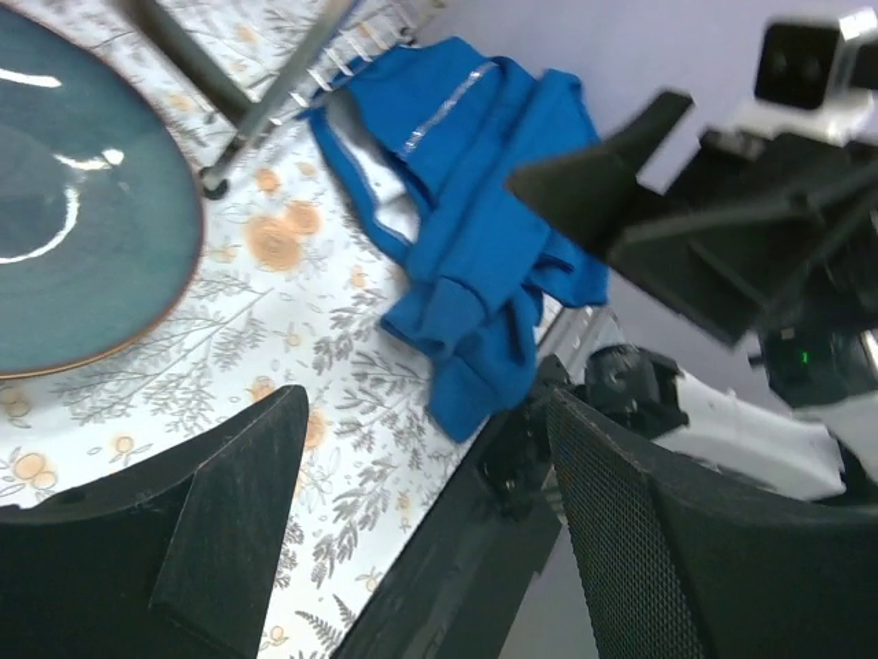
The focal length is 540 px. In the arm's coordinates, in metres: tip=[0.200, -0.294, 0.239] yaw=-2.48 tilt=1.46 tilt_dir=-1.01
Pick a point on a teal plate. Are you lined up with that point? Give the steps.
Teal plate: at (102, 212)
Going straight down, the gripper lands at: (146, 518)
Gap right in the image: about -0.074 m
Gap up in the image: about 0.160 m
Image right, in the arm's axes = (cos(yaw), sin(yaw)) = (cos(-2.48), sin(-2.48)) = (-0.789, -0.614)
Image up, in the arm's axes = (-sin(yaw), cos(yaw)) = (0.614, -0.789)
Move = gap right * image right + gap up * image up = -0.074 * (-0.789, -0.614) + 0.160 * (0.614, -0.789) = (0.157, -0.081) m
Target = tip + move = (0.200, -0.294) + (0.157, -0.081) = (0.357, -0.375) m
Length of the move = sqrt(0.157^2 + (-0.081)^2) = 0.177 m
Lined up (within 0.02 m)? 0.177 >= 0.02, so no
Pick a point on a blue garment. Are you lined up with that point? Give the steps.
Blue garment: at (483, 261)
Going straight down, the gripper lands at: (146, 518)
Gap right in the image: about 0.190 m
Gap up in the image: about 0.229 m
Image right, in the arm's axes = (cos(yaw), sin(yaw)) = (cos(-2.48), sin(-2.48)) = (-0.789, -0.614)
Image up, in the arm's axes = (-sin(yaw), cos(yaw)) = (0.614, -0.789)
Move = gap right * image right + gap up * image up = 0.190 * (-0.789, -0.614) + 0.229 * (0.614, -0.789) = (-0.009, -0.297) m
Target = tip + move = (0.200, -0.294) + (-0.009, -0.297) = (0.191, -0.591) m
Length of the move = sqrt((-0.009)^2 + (-0.297)^2) = 0.297 m
Lined up (within 0.02 m)? 0.297 >= 0.02, so no
